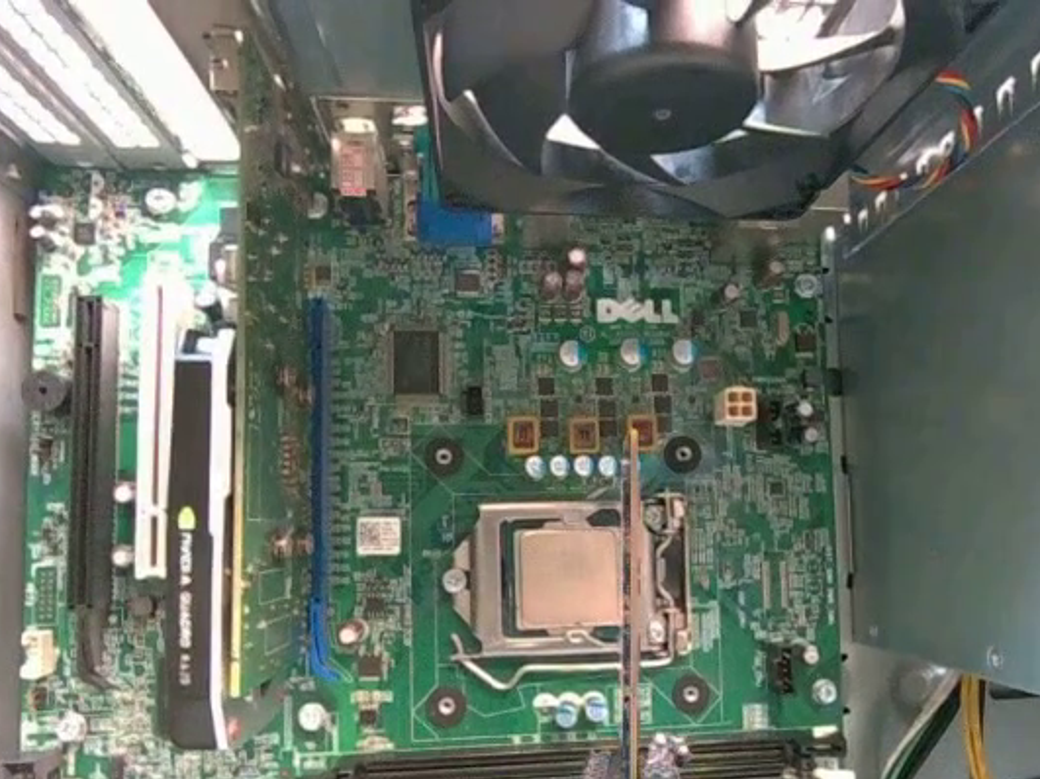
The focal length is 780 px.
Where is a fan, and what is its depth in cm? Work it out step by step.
Pixel: (727, 108)
Edge pixels: (431, 108), (898, 108)
Apparent span = 898 - 431 = 467 px
Physical span ~ 9.4 cm
Depth = focal length * physical span / apparent span = 780 * 9.4 / 467 = 15.7 cm
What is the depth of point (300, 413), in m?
0.208
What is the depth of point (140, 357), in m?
0.225
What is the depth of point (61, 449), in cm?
22.3
